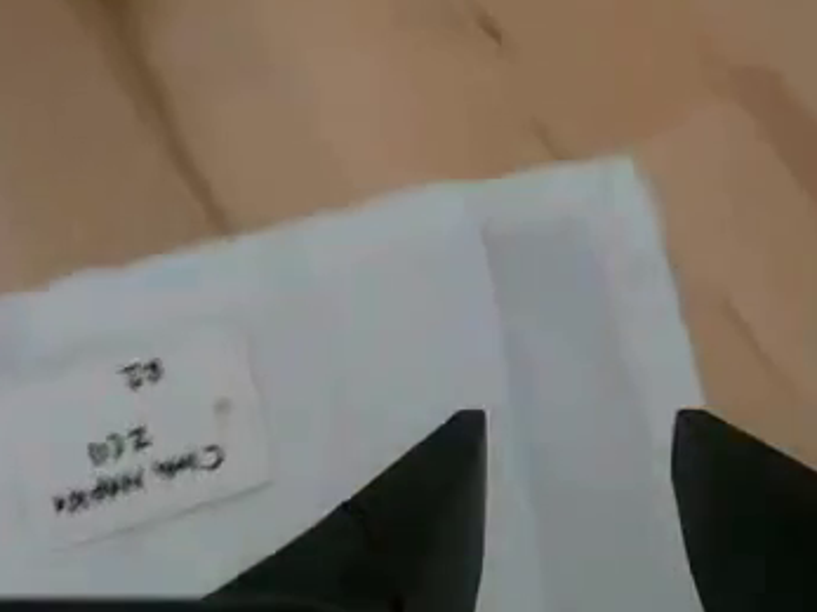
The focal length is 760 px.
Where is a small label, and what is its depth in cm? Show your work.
Pixel: (133, 434)
Edges: (18, 469), (258, 401)
Span in pixels = √((258 − 18)² + (469 − 401)²) = 249 px
Actual span ≈ 5.3 cm
Depth = focal length × actual span ÷ span in pixels = 760 × 5.3 ÷ 249 = 16.2 cm
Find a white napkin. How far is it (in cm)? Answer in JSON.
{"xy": [446, 300], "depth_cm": 16.6}
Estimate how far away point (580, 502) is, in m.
0.15
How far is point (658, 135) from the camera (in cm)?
17.5
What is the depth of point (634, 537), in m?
0.15
